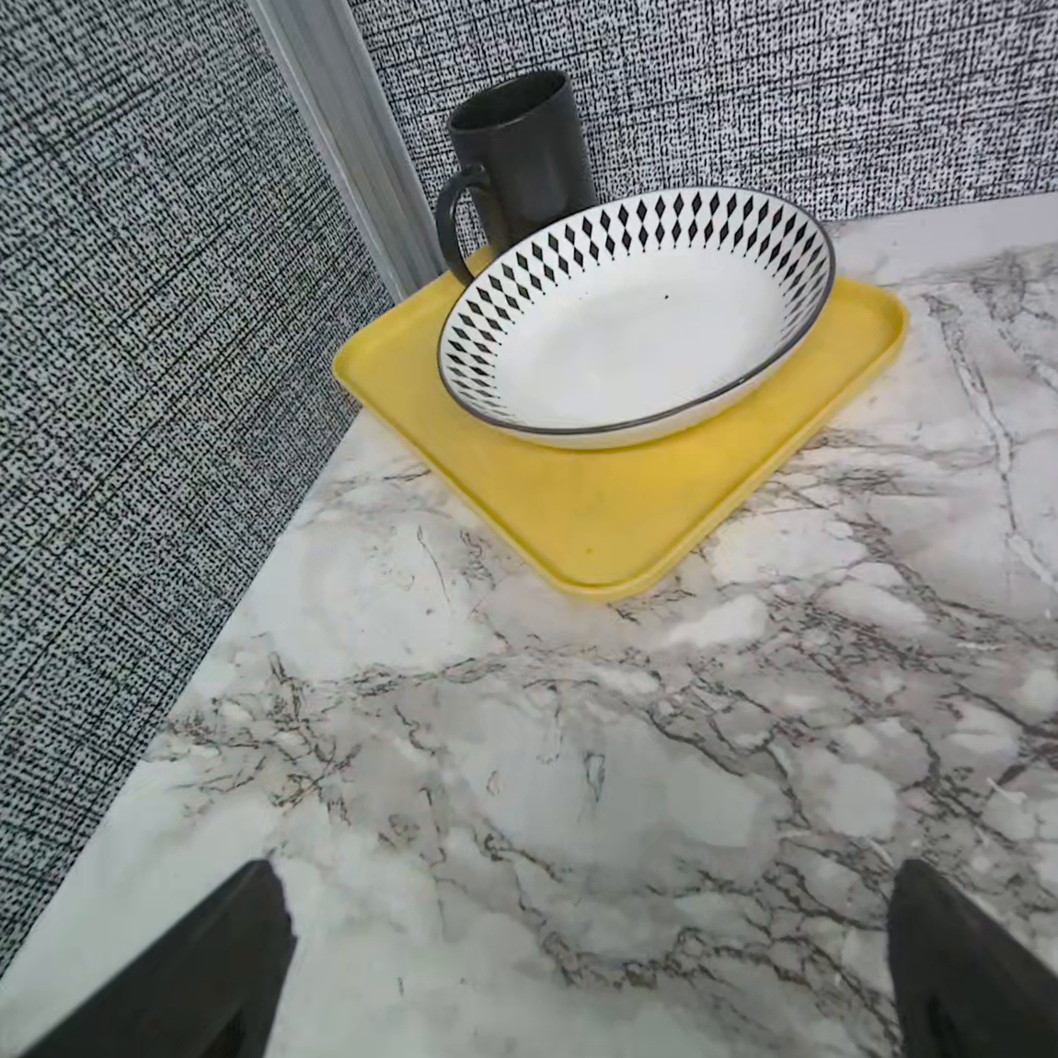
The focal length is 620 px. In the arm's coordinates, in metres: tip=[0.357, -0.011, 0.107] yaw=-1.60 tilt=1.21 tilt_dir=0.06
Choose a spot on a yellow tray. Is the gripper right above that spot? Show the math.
Yellow tray: pixel (604, 518)
Where the gripper would land: (659, 990)
Offset right in the picture ≈ -0.007 m
Offset up in the picture ≈ 0.161 m
Picture right, in the arm's axes = (cos(yaw), sin(yaw)) = (cos(-1.60), sin(-1.60)) = (-0.029, -1.000)
Picture up, in the arm's axes = (-sin(yaw), cos(yaw)) = (1.000, -0.029)
Move = offset right × picture right + offset up × picture up = -0.007 × (-0.029, -1.000) + 0.161 × (1.000, -0.029) = (0.161, 0.002) m
Goal = tip + move = (0.357, -0.011) + (0.161, 0.002) = (0.518, -0.009) m
Length of the move = √(0.161² + 0.002²) = 0.161 m
Lined up (within 0.02 m)? 0.161 ≥ 0.02, so no
